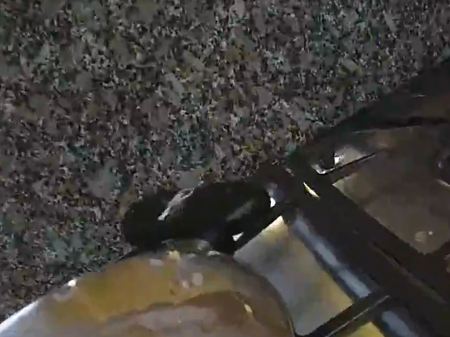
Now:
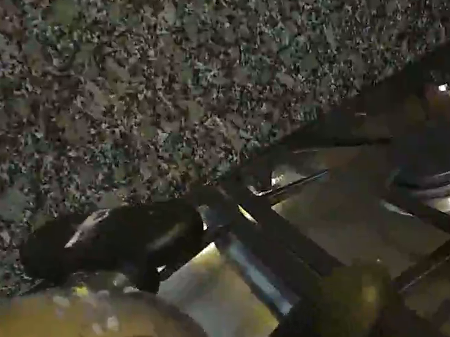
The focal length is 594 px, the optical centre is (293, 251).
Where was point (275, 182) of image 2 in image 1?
[337, 160]
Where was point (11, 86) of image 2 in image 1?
[101, 78]
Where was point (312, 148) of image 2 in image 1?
[371, 129]
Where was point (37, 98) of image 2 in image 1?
[123, 89]
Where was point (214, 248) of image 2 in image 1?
[282, 221]
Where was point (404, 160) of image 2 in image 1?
out of view
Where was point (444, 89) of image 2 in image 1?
out of view
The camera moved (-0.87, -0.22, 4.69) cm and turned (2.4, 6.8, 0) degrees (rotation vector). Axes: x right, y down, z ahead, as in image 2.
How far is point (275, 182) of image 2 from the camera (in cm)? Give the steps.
Match in image 1: (337, 160)
Lens distortion: small
Corrected for the turn = (337, 160) rotated by (-2.4, -6.8, 0) degrees = (266, 185)
Disparity in x = 266 - 275 = -9 px, too small to triangulate
Estimated depth ≈ 47.7 cm
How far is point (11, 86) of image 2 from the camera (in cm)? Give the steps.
Match in image 1: (101, 78)
Lens distortion: too large to triangulate
Estimated depth ≈ 46.1 cm
